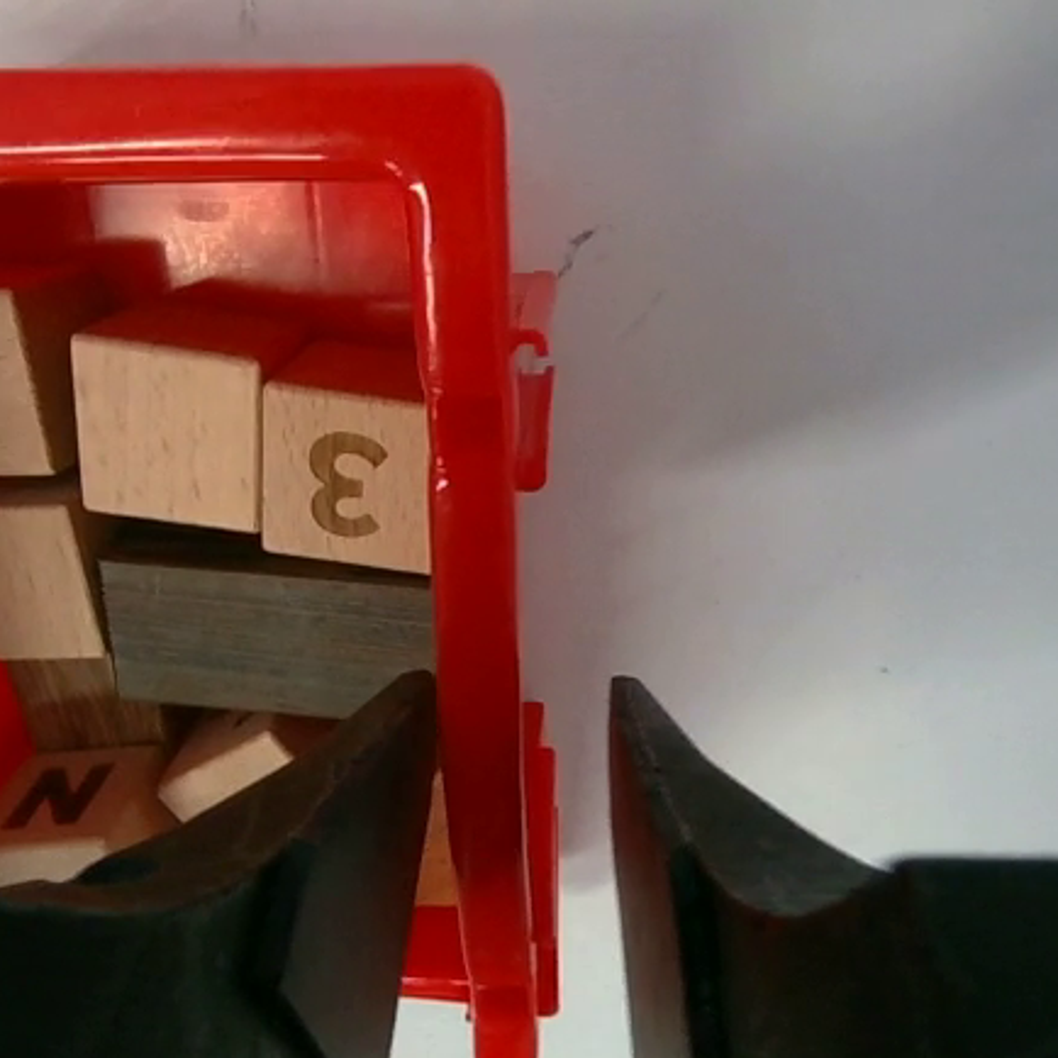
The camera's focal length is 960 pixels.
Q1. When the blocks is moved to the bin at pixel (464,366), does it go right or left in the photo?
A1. Right

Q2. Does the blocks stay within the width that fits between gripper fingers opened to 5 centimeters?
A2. Yes

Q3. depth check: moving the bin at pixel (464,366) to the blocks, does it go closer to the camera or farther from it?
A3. Farther

